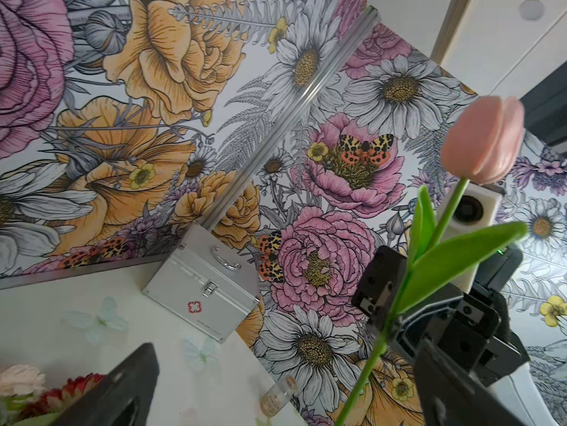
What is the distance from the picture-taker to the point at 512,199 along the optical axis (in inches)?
26.55

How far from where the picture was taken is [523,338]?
0.663m

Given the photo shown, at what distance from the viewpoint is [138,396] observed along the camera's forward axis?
0.086 meters

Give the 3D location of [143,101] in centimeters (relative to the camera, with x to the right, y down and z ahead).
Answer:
(-24.1, -18.0, 45.4)

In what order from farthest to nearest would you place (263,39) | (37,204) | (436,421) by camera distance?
(263,39), (37,204), (436,421)

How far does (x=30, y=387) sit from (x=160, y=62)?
1.537ft

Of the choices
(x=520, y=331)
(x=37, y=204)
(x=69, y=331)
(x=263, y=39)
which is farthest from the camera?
(x=520, y=331)

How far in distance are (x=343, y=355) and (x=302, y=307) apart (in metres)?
0.171

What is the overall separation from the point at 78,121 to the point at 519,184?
966 millimetres

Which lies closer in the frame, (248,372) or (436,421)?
(436,421)

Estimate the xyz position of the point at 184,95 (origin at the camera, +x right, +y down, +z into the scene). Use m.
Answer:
(-0.191, -0.212, 0.508)

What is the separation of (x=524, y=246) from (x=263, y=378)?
77.2cm

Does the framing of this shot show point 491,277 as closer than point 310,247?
Yes

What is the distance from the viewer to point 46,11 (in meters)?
0.295

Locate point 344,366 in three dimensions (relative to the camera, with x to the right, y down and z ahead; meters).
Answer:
(0.180, 0.420, 0.768)

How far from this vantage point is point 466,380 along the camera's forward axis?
7.3 centimetres

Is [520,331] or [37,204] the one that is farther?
[520,331]

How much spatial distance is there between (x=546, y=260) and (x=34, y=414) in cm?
104.9

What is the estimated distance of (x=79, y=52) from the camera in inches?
13.47

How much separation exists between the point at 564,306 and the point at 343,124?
2.343 feet

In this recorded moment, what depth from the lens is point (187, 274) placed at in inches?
26.08

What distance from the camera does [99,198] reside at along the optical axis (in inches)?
20.80

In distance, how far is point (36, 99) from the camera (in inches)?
13.54
